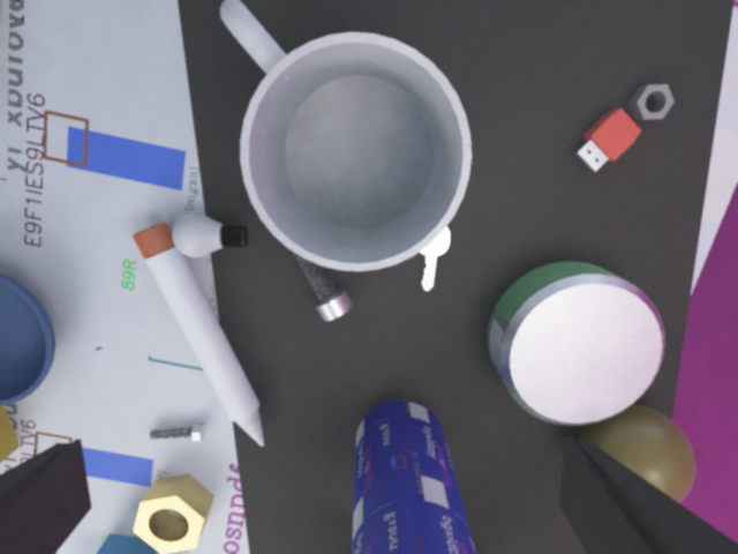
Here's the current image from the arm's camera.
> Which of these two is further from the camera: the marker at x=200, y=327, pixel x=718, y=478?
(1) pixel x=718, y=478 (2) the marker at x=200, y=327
(1)
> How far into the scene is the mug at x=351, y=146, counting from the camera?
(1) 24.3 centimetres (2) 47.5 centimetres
(1)
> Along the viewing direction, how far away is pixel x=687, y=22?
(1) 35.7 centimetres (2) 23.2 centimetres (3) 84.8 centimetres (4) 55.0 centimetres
(2)
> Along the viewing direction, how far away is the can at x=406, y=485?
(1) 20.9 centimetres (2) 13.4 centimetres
(1)
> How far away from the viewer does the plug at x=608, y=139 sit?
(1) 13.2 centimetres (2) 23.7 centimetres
(2)
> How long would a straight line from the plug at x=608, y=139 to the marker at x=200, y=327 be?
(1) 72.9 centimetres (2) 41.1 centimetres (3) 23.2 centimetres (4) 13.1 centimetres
(3)
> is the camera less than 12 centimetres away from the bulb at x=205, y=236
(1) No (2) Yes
(1)
